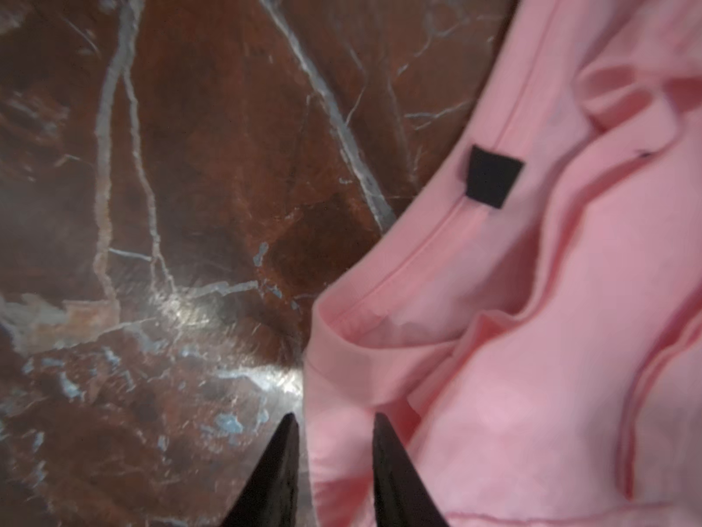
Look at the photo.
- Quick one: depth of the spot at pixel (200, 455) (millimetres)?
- about 113 mm
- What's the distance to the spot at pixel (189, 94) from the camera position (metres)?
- about 0.084 m
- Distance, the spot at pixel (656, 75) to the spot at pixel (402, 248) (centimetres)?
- about 8.9 cm
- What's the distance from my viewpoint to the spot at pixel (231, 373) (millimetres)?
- about 107 mm
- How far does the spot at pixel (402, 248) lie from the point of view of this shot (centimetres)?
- about 10.4 cm
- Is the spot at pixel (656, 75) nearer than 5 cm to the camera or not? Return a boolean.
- false
